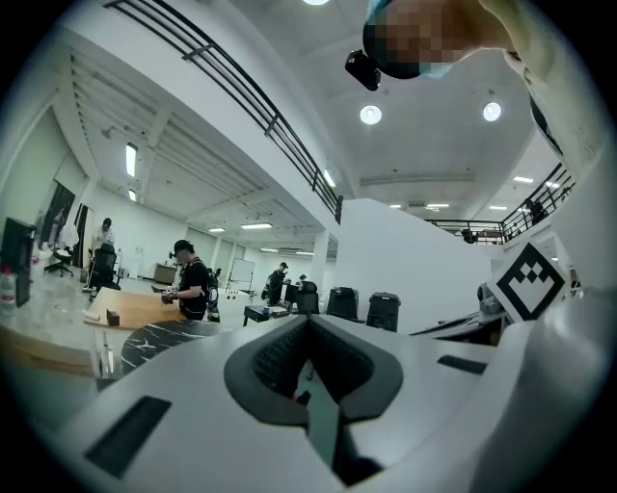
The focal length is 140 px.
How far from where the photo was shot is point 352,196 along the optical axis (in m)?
6.42

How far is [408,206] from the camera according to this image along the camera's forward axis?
720.1 centimetres

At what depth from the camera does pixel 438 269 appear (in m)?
2.98

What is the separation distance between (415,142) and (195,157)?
6.38 m

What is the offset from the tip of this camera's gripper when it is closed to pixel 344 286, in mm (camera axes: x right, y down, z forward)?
(985, 1077, 3701)

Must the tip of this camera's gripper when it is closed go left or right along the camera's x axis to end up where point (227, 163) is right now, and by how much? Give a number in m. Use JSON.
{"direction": "left", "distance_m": 1.306}

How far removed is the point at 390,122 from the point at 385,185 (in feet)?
10.95

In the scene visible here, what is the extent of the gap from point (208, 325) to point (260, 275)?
658.2cm

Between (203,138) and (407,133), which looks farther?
(407,133)

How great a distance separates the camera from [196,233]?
543.6 cm

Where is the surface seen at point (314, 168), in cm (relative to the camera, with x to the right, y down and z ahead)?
(17.3, -196.8, 350.5)

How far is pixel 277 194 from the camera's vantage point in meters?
2.38

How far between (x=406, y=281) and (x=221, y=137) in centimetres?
448.2

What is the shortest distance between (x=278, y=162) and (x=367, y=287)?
3.46 metres

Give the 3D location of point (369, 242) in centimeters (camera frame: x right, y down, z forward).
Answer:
(171.4, -7.9, 387.0)

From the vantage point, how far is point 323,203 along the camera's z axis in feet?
10.89

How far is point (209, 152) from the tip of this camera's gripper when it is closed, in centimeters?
265.3

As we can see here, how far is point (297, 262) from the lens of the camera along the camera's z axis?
690.8 cm

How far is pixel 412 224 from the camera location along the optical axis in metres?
3.48

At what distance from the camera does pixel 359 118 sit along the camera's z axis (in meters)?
3.56

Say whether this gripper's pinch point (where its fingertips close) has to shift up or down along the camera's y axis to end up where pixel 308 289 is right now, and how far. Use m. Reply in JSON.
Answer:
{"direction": "down", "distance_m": 0.602}

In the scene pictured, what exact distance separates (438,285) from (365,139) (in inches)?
201.07

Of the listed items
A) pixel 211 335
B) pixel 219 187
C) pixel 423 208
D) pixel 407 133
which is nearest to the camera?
pixel 211 335

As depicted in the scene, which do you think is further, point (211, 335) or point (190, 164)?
point (190, 164)

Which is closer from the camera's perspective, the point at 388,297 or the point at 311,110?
the point at 388,297

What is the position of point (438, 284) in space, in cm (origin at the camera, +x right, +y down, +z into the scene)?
(329.3, 100.5, 290.3)

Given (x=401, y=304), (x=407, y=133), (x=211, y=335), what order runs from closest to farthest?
(x=211, y=335), (x=401, y=304), (x=407, y=133)
